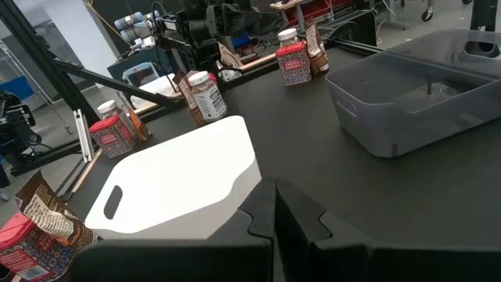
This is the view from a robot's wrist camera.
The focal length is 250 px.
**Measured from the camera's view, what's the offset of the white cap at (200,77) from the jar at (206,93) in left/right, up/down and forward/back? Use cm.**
left 0.9 cm, up 3.1 cm and back 1.1 cm

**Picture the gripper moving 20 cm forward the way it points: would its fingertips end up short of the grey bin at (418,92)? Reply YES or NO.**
YES

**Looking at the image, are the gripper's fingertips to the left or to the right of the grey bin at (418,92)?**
left

